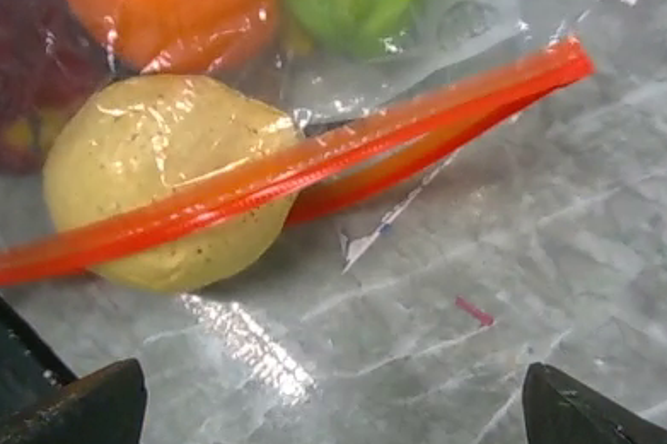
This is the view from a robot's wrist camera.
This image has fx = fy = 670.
**The orange-red zip strip near x=256, y=183 is to the right of the end effector, true?**
No.

